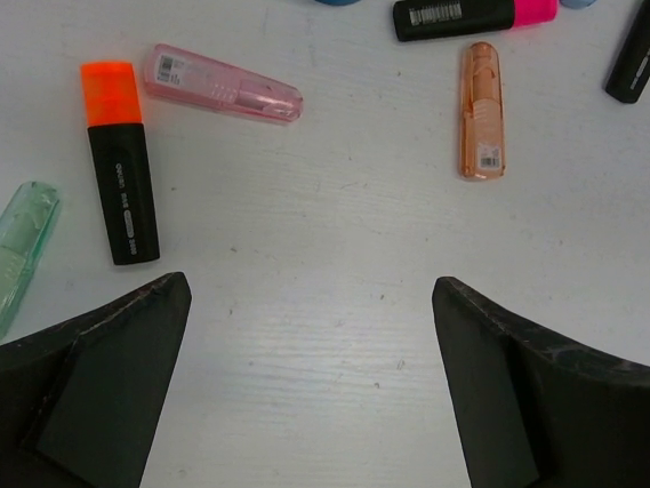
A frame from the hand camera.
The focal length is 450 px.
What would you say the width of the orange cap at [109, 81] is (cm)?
2.5cm
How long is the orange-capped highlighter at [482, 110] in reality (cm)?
8.5cm
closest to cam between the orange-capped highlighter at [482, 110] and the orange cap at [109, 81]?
the orange cap
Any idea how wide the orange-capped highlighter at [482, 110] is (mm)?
25mm
